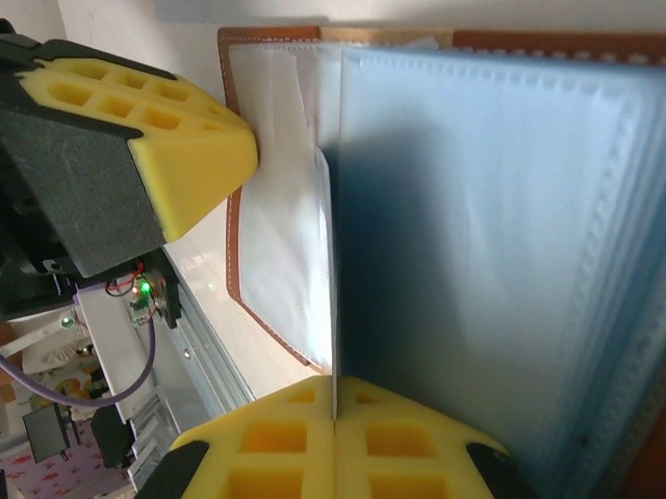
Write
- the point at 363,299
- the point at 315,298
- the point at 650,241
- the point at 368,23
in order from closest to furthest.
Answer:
1. the point at 650,241
2. the point at 368,23
3. the point at 363,299
4. the point at 315,298

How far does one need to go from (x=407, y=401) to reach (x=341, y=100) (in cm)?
6.6

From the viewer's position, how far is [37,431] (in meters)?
3.16

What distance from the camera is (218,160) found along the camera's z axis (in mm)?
123

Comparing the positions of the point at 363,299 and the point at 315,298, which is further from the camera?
the point at 315,298

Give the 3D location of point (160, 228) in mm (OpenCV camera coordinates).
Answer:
(-51, -6, 122)

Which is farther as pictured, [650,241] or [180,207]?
[180,207]

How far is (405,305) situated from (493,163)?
0.128ft

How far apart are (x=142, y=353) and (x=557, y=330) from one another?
2.392 feet

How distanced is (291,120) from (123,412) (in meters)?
0.69

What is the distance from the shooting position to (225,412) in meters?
0.31

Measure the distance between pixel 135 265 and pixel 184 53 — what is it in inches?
10.12

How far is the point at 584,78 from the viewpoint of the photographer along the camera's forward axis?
54mm

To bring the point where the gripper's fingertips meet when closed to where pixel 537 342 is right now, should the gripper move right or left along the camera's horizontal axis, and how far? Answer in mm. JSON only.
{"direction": "right", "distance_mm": 32}

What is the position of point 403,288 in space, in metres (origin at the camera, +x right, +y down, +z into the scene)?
(0.016, 0.009, 0.092)

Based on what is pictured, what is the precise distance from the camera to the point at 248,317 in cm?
20.5

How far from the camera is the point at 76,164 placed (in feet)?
0.35

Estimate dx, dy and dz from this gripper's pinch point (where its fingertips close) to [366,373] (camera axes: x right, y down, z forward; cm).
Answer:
(0.8, 0.0, 1.7)

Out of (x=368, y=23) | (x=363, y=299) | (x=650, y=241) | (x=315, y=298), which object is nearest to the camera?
(x=650, y=241)

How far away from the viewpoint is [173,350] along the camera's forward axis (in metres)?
0.46

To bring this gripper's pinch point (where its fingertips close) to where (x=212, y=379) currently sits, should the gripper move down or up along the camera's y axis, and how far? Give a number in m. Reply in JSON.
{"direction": "down", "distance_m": 0.069}

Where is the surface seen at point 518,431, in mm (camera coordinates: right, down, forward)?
(34, 33, 73)

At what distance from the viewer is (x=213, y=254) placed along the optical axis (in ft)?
0.73

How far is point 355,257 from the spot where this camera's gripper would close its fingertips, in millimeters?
33

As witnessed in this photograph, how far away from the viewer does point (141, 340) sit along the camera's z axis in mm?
701

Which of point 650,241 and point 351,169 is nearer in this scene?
point 650,241

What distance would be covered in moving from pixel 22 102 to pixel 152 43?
0.429ft
